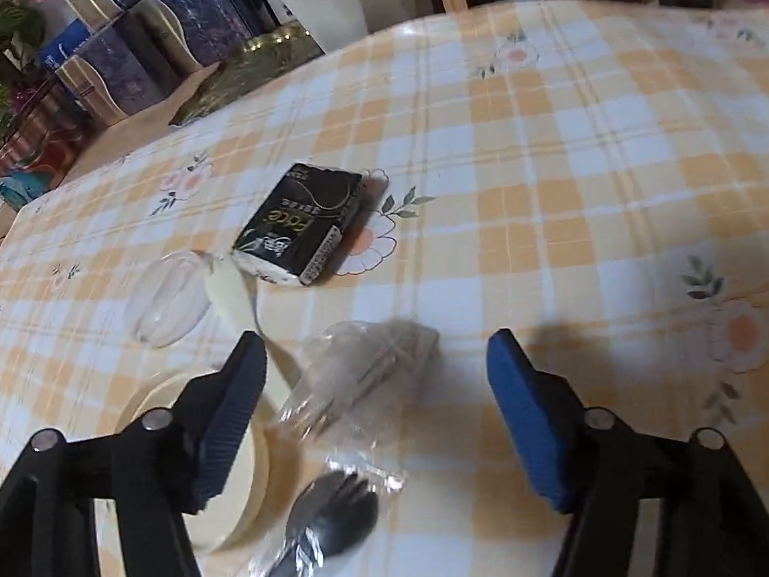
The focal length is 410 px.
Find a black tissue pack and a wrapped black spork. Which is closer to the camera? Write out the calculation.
Black tissue pack: pixel (303, 225), depth ≈ 19.7 cm
Wrapped black spork: pixel (303, 550), depth ≈ 11.6 cm
Compare the depths: 11.6 < 19.7
Answer: wrapped black spork
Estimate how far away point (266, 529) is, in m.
0.125
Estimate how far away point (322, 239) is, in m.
0.190
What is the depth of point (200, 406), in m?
0.080
